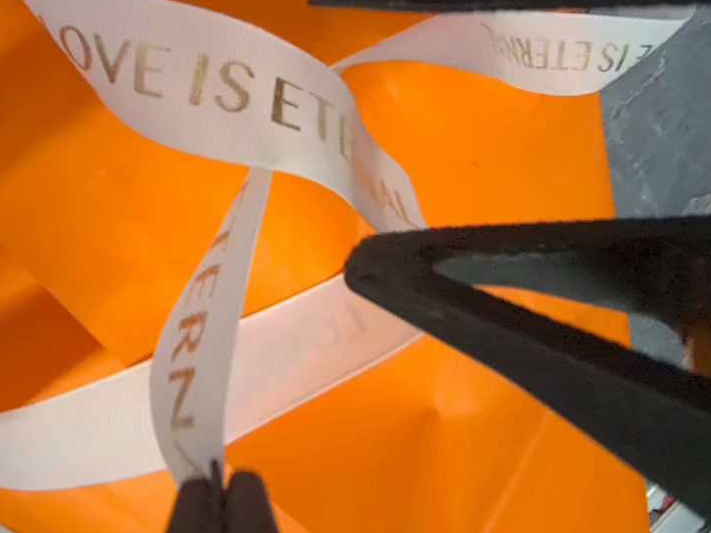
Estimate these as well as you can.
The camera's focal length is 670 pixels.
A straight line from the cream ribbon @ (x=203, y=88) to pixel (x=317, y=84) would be one inch long.
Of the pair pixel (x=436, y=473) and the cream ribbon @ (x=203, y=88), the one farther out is pixel (x=436, y=473).
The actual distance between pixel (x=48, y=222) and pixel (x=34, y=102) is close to one inch.
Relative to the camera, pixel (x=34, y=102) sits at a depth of six inches.
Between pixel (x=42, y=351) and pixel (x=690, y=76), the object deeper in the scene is pixel (x=690, y=76).
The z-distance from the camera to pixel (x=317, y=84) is five inches.
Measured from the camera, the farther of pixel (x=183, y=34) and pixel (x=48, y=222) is pixel (x=48, y=222).
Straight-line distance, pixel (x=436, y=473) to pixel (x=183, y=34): six inches.
